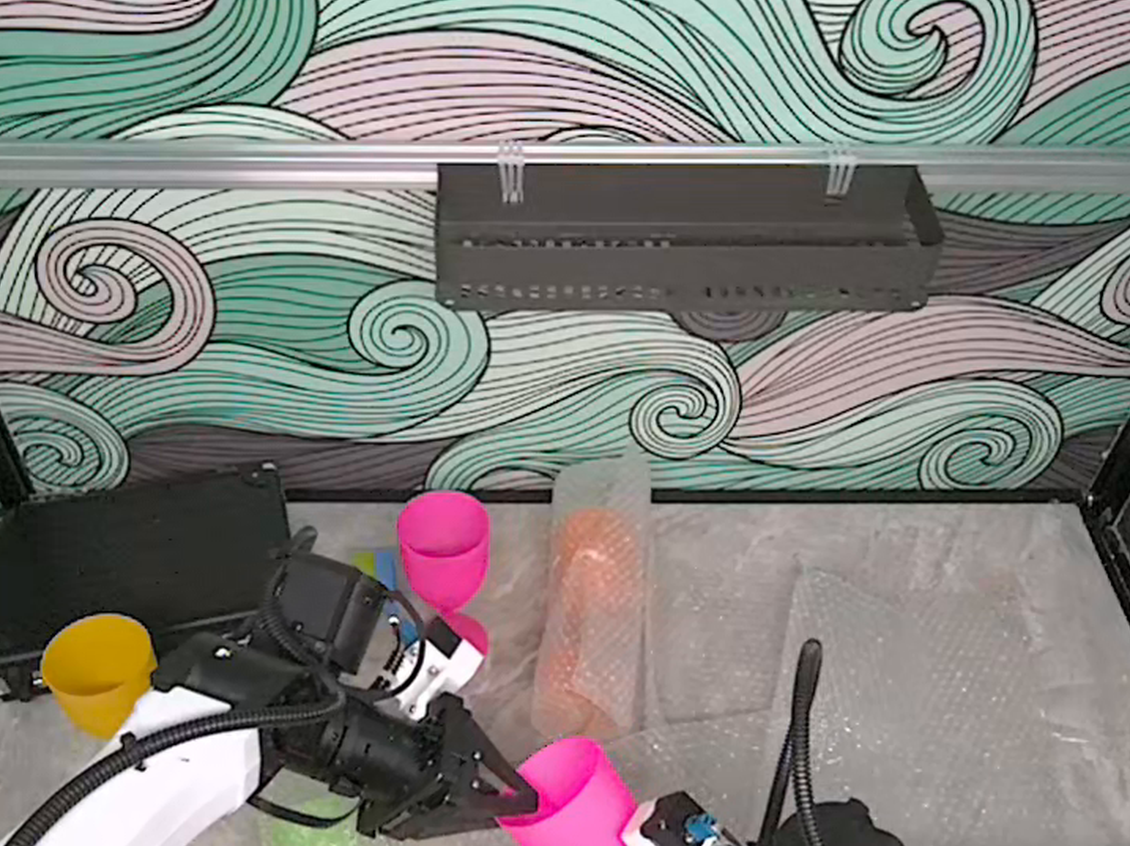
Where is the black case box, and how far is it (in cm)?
(205, 552), 120.4 cm
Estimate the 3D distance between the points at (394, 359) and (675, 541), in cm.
34.6
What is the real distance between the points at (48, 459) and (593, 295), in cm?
62.1
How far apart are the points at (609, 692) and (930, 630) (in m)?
0.354
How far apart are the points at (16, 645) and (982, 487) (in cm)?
101.6
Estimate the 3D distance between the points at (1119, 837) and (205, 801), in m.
0.797
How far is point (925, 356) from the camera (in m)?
1.144
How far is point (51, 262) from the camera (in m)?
1.064
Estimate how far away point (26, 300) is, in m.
1.099
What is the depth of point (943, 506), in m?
1.237
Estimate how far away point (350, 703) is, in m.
0.705
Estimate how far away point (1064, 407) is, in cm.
120.0
